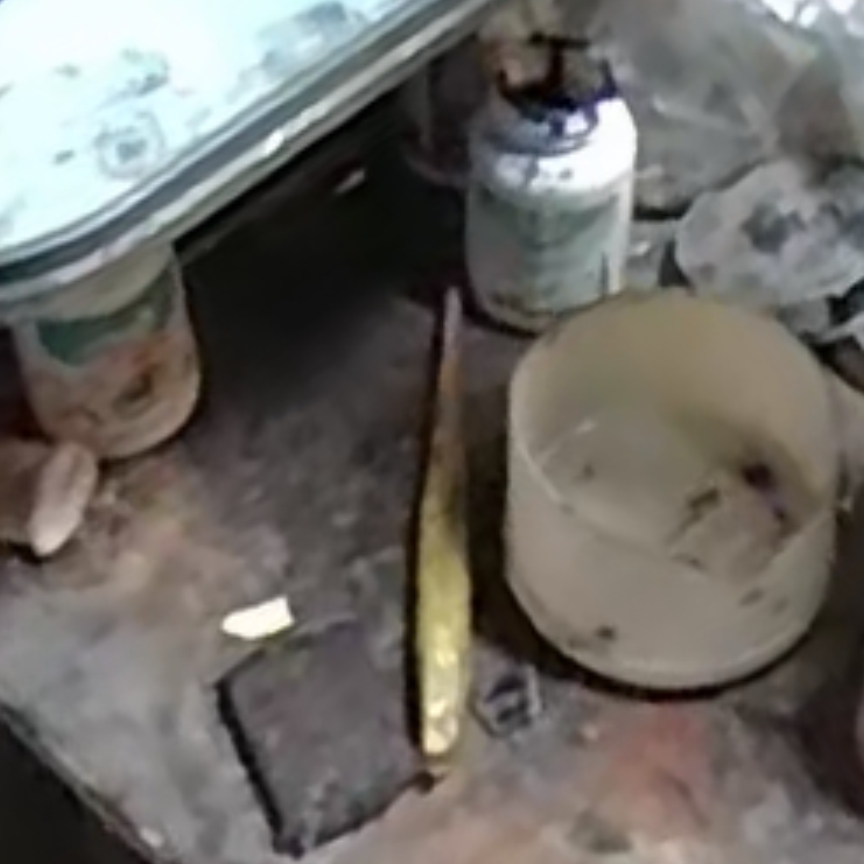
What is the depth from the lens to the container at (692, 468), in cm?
56.1
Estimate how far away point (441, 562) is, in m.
0.570
